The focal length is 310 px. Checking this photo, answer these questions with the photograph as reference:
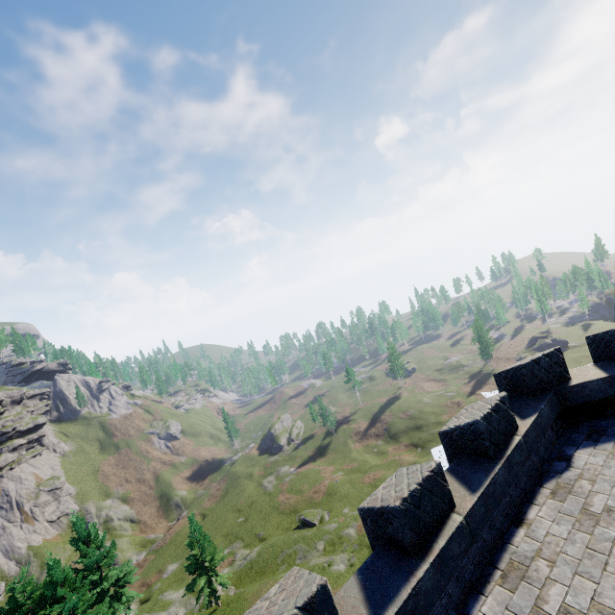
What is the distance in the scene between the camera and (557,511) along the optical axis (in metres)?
6.07

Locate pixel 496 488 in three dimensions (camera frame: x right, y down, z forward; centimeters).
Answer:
(374, 359, 610)

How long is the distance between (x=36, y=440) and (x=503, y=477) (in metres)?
95.2

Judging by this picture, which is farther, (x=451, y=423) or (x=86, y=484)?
(x=86, y=484)

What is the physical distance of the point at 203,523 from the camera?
192ft

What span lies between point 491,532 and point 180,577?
58.5 meters

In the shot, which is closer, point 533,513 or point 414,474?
point 414,474

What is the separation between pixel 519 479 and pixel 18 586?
130 ft

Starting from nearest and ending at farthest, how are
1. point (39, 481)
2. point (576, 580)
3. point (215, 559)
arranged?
point (576, 580) < point (215, 559) < point (39, 481)

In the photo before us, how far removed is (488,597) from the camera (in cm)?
506

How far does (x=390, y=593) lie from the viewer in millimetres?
4613

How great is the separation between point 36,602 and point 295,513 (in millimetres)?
35081

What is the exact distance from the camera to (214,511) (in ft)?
201

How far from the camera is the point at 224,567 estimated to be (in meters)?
44.2

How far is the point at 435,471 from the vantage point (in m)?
5.60

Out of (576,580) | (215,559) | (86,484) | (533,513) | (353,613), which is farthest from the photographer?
(86,484)

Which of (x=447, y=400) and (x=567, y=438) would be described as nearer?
(x=567, y=438)

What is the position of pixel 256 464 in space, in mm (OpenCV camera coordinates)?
(-12330, 37682, 73750)

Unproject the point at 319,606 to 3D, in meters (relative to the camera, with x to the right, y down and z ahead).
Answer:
(0.16, 3.95, 4.05)

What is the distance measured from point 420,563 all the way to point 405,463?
191 feet

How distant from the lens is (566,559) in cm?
518

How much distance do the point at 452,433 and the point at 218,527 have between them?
6367 centimetres

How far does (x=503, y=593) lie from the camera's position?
5039 mm
